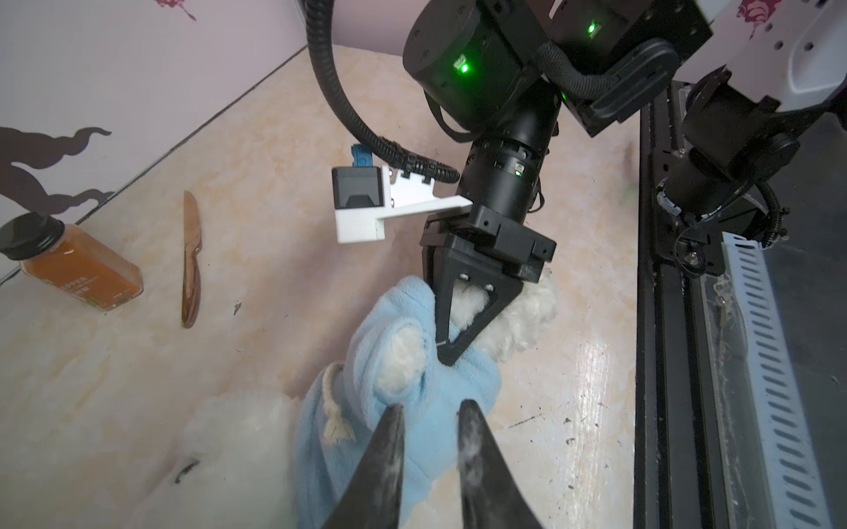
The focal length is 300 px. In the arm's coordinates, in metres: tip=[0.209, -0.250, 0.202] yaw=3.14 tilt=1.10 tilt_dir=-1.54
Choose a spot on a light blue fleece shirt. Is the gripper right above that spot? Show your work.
Light blue fleece shirt: at (433, 428)
Where the gripper would land: (436, 451)
Error right in the picture ≈ -0.001 m
Error up in the picture ≈ 0.011 m
Picture right, in the arm's axes = (cos(yaw), sin(yaw)) = (cos(3.14), sin(3.14)) = (-1.000, 0.002)
Picture up, in the arm's axes = (-sin(yaw), cos(yaw)) = (-0.002, -1.000)
Move = error right × picture right + error up × picture up = -0.001 × (-1.000, 0.002) + 0.011 × (-0.002, -1.000) = (0.001, -0.011) m
Goal = tip + move = (0.209, -0.250) + (0.001, -0.011) = (0.210, -0.261) m
Length of the move = √(0.001² + (-0.011)²) = 0.011 m
Lined up (within 0.02 m)? 0.011 < 0.02, so yes
